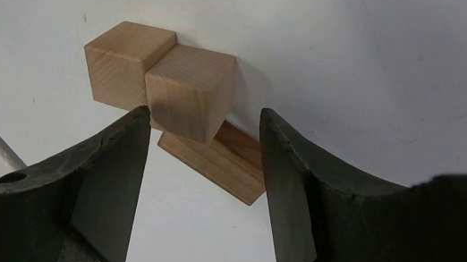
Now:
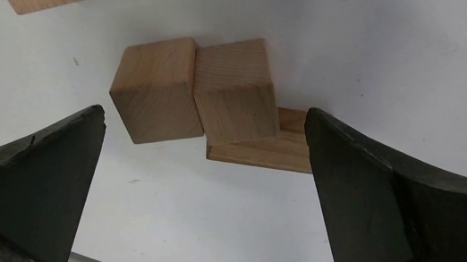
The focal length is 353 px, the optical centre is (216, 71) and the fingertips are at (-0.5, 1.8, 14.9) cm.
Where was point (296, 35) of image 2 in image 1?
[262, 64]
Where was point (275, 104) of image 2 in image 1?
[217, 115]
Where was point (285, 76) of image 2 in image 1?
[244, 98]
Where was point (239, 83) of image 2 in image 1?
[183, 81]
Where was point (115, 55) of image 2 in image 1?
[114, 24]
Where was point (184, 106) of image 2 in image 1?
[136, 82]
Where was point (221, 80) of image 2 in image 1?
[173, 73]
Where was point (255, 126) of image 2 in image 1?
[189, 126]
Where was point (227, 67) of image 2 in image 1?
[186, 66]
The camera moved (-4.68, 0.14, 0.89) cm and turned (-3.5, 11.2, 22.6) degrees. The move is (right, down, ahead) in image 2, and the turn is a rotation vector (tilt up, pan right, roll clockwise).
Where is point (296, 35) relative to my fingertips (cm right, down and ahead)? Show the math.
Match in image 1: (262, 64)
Lens distortion: small
Without the rotation = (262, 64) rotated by (3.5, -11.2, -22.6) degrees = (184, 39)
Shift in x = 184 - 296 = -112 px
Pixels from centre = 184 - 216 = -32 px
Depth = (focal length × move right - pixels from centre × move ahead) / shift = (353 × (-4.68) - (-32) × 0.89) / (-112) = (-1652.04 - (-28.48)) / (-112) = -1623.56 / (-112) = 14.5 cm
Right of the camera = (x - centre x) × depth / focal length = (296 - 216) × 14.5 / 353 = 3.3 cm
Down from the camera = (y - centre y) × depth / focal length = (35 - 71) × 14.5 / 353 = -1.5 cm
Offset = (right, down, depth) - fingertips = (3.3, -1.5, 14.5) - (-0.5, 1.8, 14.9) = (3.8, -3.3, -0.4) cm
Between the fingers? no
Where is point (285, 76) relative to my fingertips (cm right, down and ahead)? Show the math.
Match in image 1: (244, 98)
Lens distortion: small
Without the rotation = (244, 98) rotated by (3.5, -11.2, -22.6) degrees = (181, 78)
Shift in x = 181 - 285 = -104 px
Pixels from centre = 181 - 216 = -35 px
Depth = (focal length × move right - pixels from centre × move ahead) / shift = (353 × (-4.68) - (-35) × 0.89) / (-104) = (-1652.04 - (-31.15)) / (-104) = -1620.89 / (-104) = 15.6 cm
Right of the camera = (x - centre x) × depth / focal length = (285 - 216) × 15.6 / 353 = 3.0 cm
Down from the camera = (y - centre y) × depth / focal length = (76 - 71) × 15.6 / 353 = 0.2 cm
Offset = (right, down, depth) - fingertips = (3.0, 0.2, 15.6) - (-0.5, 1.8, 14.9) = (3.5, -1.6, 0.7) cm
Between the fingers? no
